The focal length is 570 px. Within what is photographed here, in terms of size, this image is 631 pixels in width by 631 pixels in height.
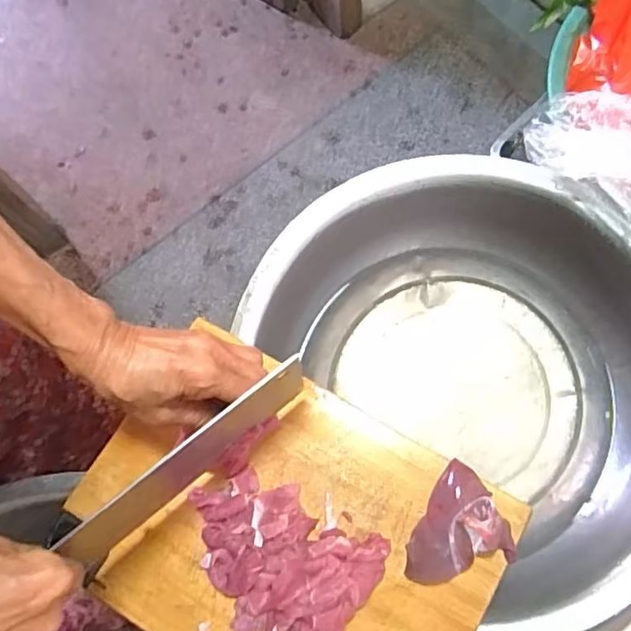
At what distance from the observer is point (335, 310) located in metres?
0.641

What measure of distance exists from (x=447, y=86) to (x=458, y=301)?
36.06 inches

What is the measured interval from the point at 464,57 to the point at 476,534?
126.6 cm

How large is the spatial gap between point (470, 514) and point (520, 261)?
308mm

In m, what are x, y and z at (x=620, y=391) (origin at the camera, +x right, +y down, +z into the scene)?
(0.313, 0.078, 0.560)

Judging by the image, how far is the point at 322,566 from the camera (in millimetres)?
428

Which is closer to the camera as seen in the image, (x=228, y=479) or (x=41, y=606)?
(x=41, y=606)

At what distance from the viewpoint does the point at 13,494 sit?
0.507 metres

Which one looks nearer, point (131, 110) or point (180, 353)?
point (180, 353)

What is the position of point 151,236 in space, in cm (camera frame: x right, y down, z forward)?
(-35.1, -17.1, 129.0)

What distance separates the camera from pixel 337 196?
0.559 m

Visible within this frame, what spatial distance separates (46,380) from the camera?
0.517 meters

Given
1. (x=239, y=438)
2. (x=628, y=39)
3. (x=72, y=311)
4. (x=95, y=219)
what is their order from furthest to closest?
(x=95, y=219)
(x=628, y=39)
(x=239, y=438)
(x=72, y=311)

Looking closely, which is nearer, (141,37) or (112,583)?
(112,583)

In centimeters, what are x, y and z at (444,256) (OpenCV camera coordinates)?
(14.9, -6.6, 64.3)

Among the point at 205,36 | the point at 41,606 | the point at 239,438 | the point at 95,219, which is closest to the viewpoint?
the point at 41,606

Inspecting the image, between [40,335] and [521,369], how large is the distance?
46.3cm

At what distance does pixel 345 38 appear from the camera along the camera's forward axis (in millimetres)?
1422

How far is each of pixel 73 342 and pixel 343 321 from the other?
310mm

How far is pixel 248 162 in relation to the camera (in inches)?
52.56

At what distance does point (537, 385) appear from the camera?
1.985 ft

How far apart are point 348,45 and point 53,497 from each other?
4.089ft

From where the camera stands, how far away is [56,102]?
1459mm
